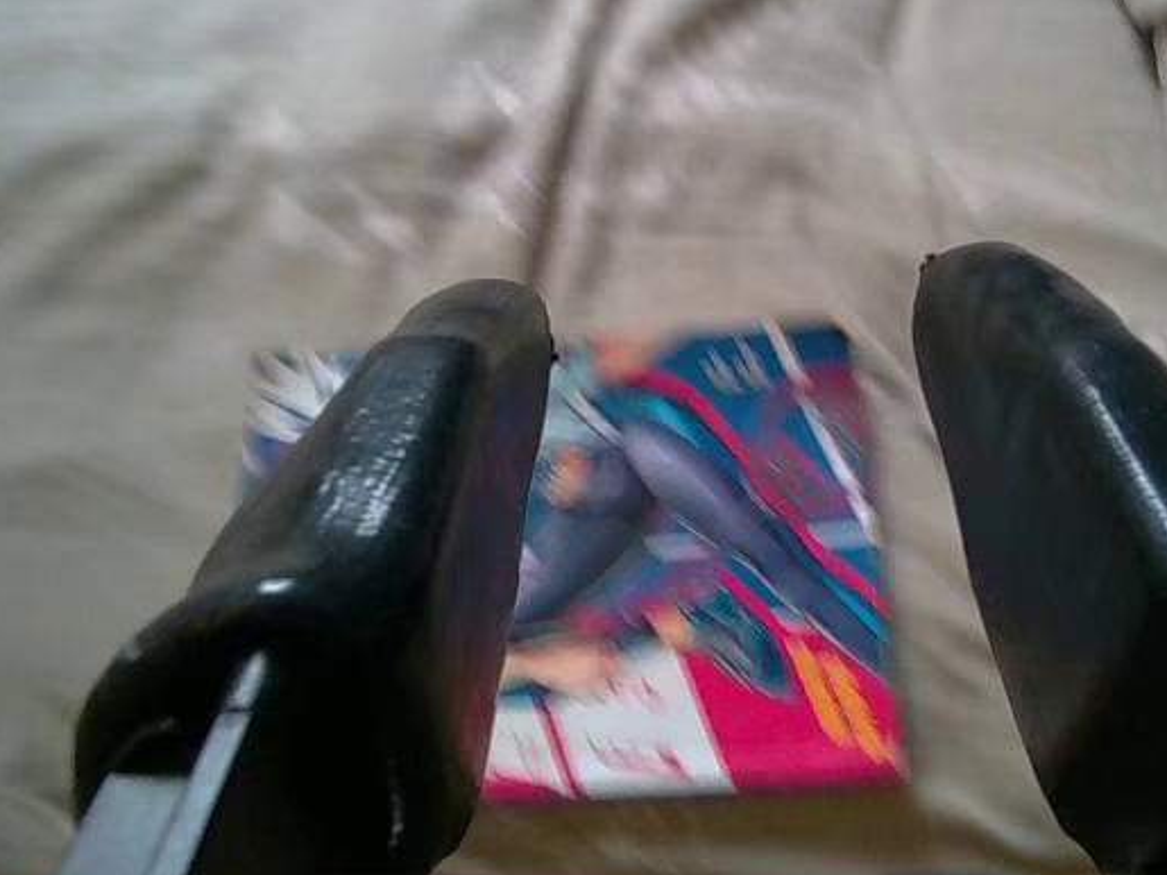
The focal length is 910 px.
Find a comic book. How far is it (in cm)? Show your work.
Pixel: (669, 545)
Edges: (670, 339), (694, 792)
Size in the image = sqrt((694 - 670)^2 + (792 - 339)^2) = 454 px
Physical size: about 14.7 cm
Distance from the camera = focal length * physical size / size in the image = 910 * 14.7 / 454 = 29.5 cm
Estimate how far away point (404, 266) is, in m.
0.34
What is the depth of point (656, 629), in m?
0.28
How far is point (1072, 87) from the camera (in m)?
0.37
